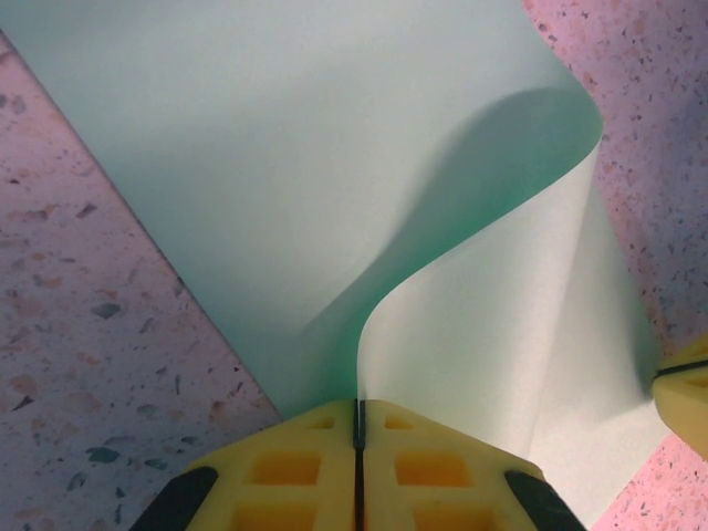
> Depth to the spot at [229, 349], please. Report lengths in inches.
Roughly 3.3 in.
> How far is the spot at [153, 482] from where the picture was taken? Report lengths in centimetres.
Roughly 8.1 cm.
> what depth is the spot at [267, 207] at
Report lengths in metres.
Roughly 0.085 m.
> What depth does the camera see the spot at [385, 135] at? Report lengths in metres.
Roughly 0.093 m.
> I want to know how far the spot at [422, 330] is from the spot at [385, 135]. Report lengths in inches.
Roughly 1.7 in.
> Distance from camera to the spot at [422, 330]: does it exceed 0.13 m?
No.
